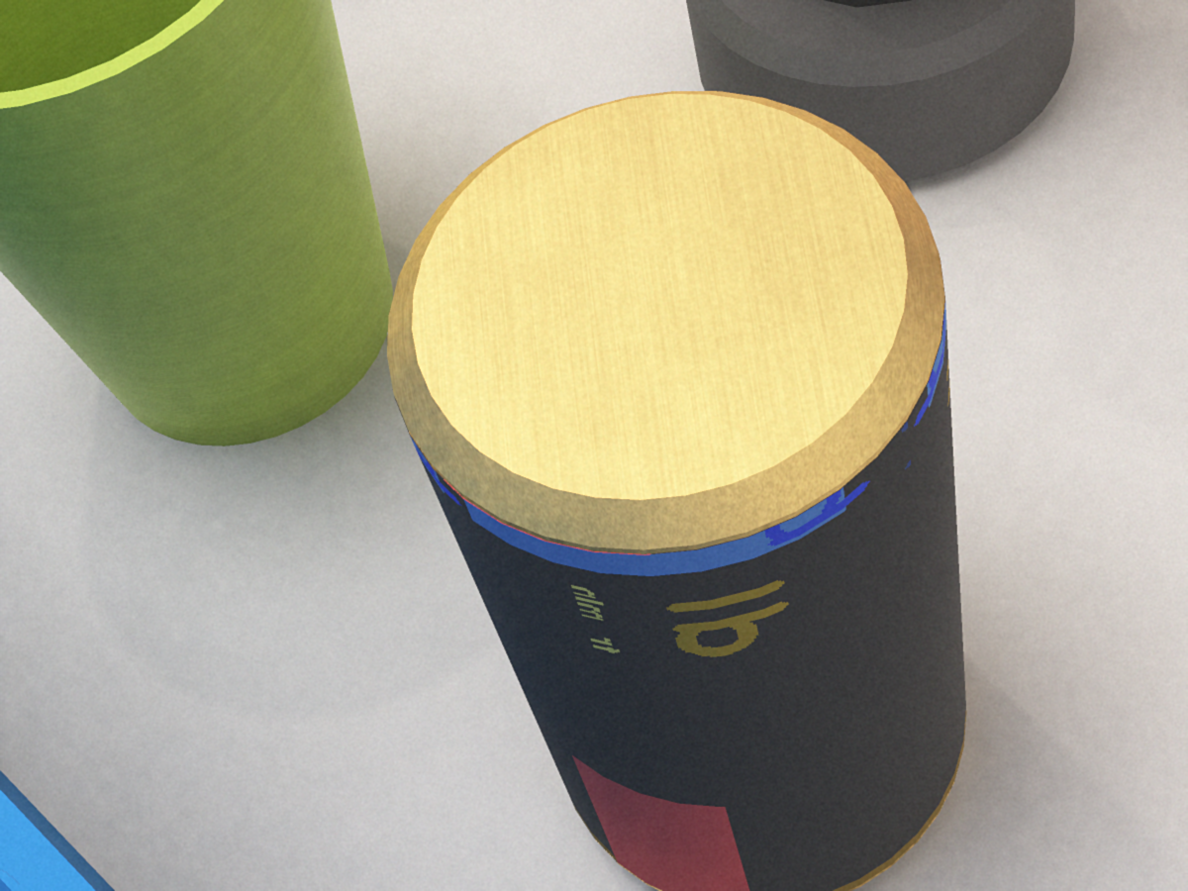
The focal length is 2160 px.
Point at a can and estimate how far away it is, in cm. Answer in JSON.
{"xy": [704, 478], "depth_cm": 23.5}
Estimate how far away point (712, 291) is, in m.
0.25
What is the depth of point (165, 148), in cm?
32.0
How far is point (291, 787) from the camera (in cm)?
36.0
